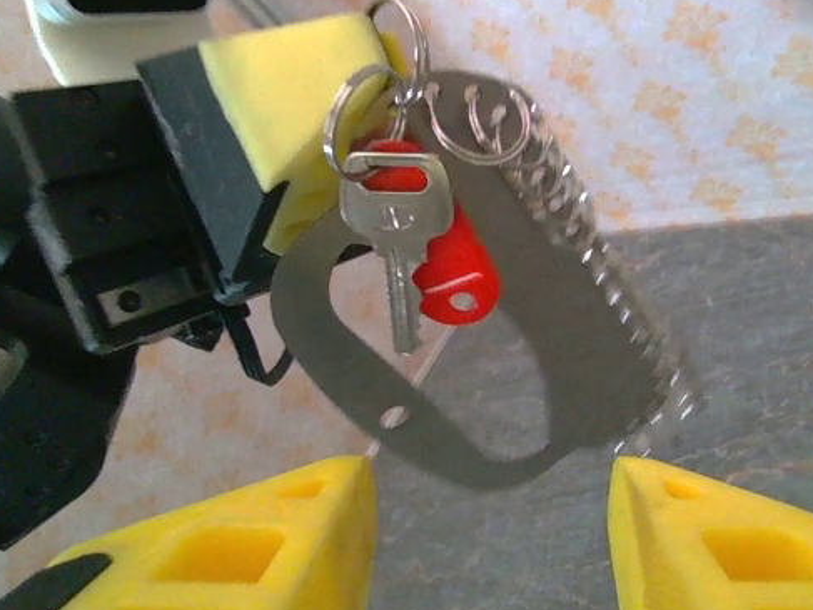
How much left-right adjustment before the fingers are lined up with the silver key at [398, 248] in cm? Answer in JSON. Positive means right.
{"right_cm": -2.0}
if the hand moves 13 cm straight ahead, does it still fall short of the silver key at [398, 248]
Answer in JSON.
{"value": false}
